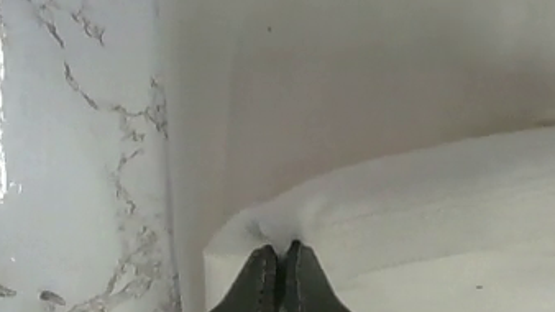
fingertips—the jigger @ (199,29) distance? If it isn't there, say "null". null
